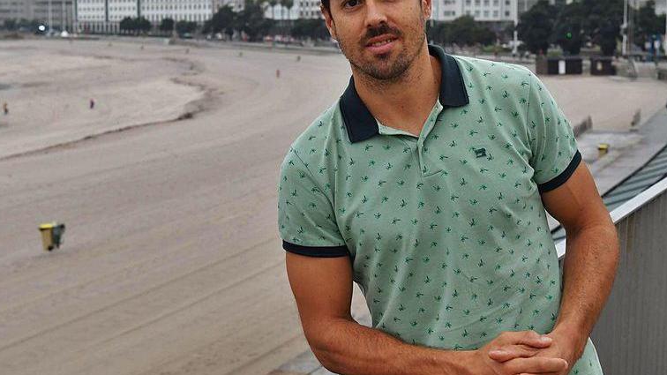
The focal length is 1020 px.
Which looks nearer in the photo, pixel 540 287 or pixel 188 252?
pixel 540 287

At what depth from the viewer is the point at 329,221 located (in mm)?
2035

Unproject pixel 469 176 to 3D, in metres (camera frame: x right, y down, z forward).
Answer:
(0.26, -0.02, 1.97)

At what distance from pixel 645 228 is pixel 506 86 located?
5.31 ft

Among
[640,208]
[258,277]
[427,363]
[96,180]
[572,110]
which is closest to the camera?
[427,363]

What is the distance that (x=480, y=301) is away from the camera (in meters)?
2.00

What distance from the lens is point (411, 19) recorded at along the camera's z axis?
80.5 inches

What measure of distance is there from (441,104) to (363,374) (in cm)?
56

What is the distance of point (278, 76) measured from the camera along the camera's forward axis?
70523 millimetres

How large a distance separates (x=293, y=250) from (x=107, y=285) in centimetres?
1332

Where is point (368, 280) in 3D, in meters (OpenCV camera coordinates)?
(0.07, 0.19, 2.08)

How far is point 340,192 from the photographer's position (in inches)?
78.8

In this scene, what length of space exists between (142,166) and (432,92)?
26474mm

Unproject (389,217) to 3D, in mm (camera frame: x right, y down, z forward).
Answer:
(108, 58, 1969)

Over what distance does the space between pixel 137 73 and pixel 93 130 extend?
4092cm

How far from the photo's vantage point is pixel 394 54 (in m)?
2.03

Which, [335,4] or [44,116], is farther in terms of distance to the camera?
[44,116]

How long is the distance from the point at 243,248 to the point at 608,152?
1323 cm

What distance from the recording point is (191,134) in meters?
36.0

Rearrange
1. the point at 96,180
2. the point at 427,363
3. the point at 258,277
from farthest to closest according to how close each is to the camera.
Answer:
1. the point at 96,180
2. the point at 258,277
3. the point at 427,363

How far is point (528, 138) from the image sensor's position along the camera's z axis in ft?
6.86

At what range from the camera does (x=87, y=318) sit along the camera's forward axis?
519 inches

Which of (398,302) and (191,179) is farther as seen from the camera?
(191,179)
